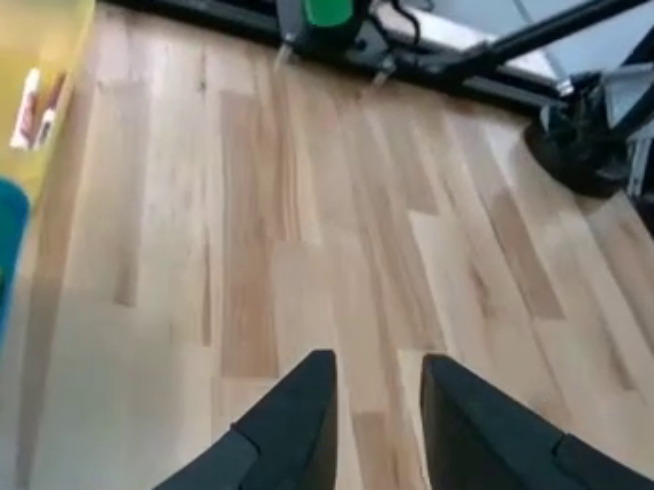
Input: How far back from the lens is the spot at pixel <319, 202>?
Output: 19.9 in.
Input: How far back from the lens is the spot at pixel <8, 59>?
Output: 18.8 in.
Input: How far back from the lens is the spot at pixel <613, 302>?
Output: 22.3 in.
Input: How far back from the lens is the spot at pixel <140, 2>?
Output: 23.4 in.
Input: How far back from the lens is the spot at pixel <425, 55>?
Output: 27.7 in.
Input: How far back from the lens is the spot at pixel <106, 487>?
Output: 11.9 in.
